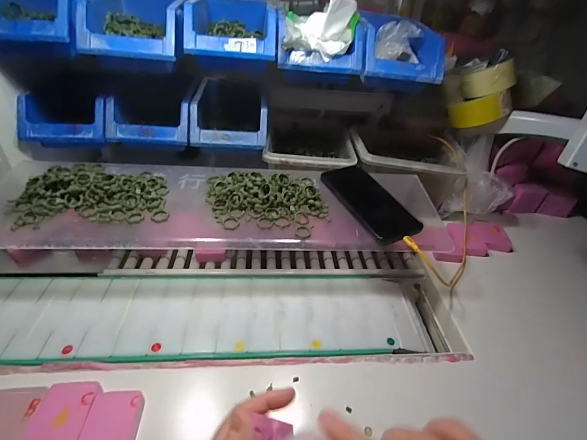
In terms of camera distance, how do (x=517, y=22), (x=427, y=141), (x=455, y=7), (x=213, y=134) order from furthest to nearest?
1. (x=517, y=22)
2. (x=455, y=7)
3. (x=427, y=141)
4. (x=213, y=134)

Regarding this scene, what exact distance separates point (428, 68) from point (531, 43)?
620mm

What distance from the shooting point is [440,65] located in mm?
475

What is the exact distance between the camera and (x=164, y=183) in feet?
1.546

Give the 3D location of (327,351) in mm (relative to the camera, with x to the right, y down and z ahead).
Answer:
(43, 162, 404)

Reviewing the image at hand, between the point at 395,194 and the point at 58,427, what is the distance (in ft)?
1.707

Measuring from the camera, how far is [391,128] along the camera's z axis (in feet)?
2.240

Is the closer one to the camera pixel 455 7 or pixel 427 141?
pixel 427 141

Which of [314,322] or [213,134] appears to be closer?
[314,322]

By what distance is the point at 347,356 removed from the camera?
40.4cm

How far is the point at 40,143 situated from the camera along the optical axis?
0.525m

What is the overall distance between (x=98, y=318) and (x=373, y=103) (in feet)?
1.939

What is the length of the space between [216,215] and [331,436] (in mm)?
291

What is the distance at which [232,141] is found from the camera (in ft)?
1.721

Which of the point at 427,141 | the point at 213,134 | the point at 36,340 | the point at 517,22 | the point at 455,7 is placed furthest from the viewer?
the point at 517,22

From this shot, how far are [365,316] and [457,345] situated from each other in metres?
0.136

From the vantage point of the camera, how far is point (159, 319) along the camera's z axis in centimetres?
41.1

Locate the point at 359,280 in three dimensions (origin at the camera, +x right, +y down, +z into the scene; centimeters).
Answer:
(10.1, 9.0, 48.9)

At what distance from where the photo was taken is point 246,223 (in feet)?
1.400

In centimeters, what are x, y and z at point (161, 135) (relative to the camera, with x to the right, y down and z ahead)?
(-20.6, -13.3, 51.3)

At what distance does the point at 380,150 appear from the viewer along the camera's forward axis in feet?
2.328

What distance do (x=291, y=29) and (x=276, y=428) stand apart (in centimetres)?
44.7

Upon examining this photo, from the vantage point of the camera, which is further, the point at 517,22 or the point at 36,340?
the point at 517,22
